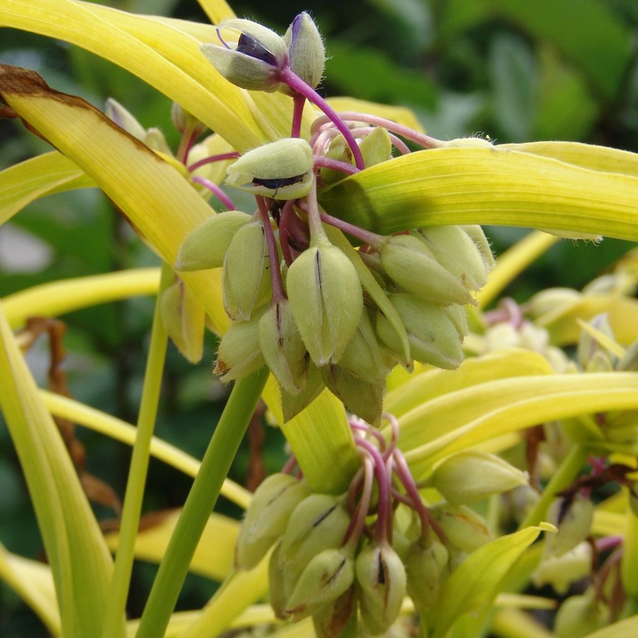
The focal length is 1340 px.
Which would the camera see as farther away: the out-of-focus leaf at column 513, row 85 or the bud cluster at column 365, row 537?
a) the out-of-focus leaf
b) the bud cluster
a
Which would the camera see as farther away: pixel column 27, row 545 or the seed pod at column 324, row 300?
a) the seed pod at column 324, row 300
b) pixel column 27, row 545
b
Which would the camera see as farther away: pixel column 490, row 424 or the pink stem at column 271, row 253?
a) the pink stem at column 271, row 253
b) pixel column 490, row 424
b
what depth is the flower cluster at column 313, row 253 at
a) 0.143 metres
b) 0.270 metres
a
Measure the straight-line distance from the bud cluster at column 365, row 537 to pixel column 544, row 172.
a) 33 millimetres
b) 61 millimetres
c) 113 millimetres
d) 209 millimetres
b
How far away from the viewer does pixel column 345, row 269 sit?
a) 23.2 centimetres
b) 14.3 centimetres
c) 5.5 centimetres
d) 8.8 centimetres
b
